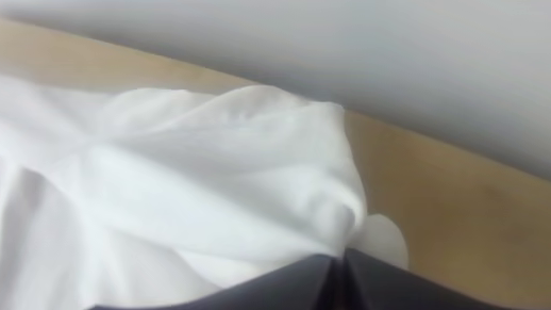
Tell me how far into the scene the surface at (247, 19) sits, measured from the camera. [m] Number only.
0.421
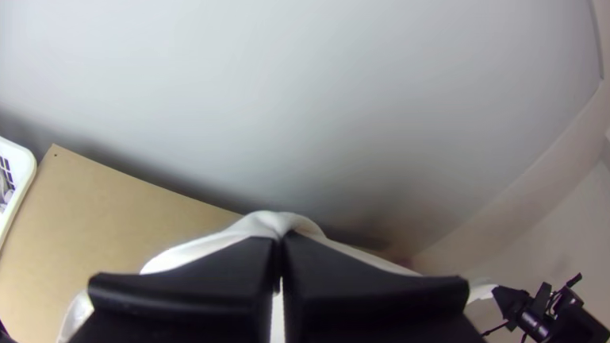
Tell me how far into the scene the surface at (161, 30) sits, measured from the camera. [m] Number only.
0.421
